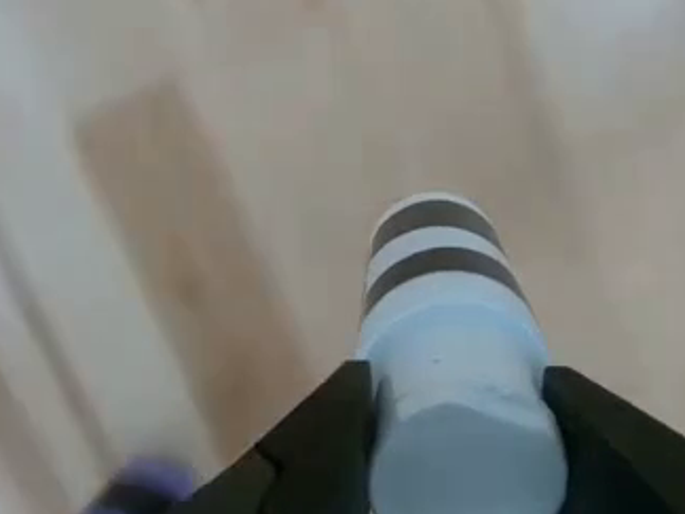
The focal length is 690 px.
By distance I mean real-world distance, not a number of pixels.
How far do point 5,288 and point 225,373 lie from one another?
7.7cm

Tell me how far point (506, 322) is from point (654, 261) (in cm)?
10.8

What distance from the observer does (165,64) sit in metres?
0.20

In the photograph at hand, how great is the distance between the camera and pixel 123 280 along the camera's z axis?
22.3 cm

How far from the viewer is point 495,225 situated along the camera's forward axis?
0.20 m

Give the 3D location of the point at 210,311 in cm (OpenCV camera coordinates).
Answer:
(-4.1, 1.7, 22.0)

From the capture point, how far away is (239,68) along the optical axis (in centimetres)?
20.0

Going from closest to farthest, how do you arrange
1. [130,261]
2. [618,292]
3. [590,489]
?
[590,489] < [618,292] < [130,261]

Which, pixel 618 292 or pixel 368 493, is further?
pixel 618 292

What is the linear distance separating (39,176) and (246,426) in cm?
10.2

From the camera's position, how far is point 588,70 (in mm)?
182

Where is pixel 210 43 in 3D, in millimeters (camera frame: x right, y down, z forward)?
(-37, -60, 200)

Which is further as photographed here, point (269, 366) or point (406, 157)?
point (269, 366)

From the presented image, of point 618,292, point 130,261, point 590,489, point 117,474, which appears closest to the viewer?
point 590,489

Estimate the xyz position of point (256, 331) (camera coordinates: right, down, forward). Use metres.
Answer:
(-0.026, 0.023, 0.219)

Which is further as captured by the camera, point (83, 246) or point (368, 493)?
point (83, 246)

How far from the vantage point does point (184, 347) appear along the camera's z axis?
225 millimetres

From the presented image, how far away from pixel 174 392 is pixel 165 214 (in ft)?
0.19

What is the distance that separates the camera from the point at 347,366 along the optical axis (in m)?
0.10

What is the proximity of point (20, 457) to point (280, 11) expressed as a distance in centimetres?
17.6

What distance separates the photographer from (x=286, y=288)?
21.4 centimetres

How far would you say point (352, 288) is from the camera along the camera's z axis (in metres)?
0.21

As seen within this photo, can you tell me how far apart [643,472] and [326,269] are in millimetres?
148
